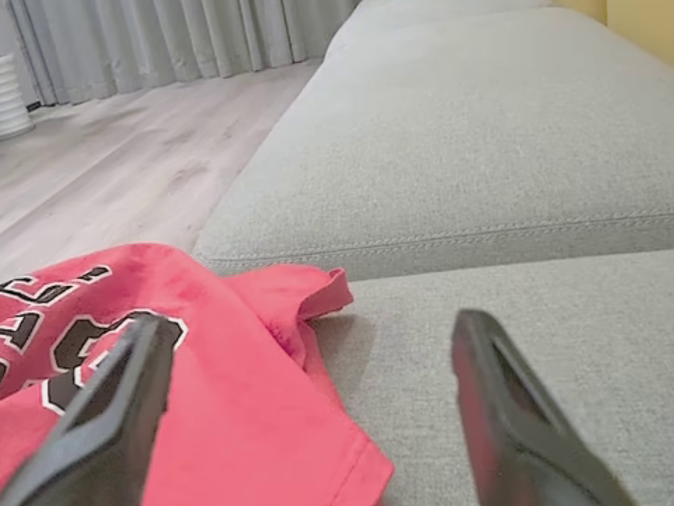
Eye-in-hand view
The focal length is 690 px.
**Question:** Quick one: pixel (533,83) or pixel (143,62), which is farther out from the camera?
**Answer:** pixel (143,62)

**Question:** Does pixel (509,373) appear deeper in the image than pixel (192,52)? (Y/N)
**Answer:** N

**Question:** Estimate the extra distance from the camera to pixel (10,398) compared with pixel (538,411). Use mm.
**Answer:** 207

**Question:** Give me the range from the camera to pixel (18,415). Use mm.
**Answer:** 287

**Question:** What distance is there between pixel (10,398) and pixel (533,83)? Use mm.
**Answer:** 714

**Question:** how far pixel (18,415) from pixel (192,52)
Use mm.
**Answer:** 3679

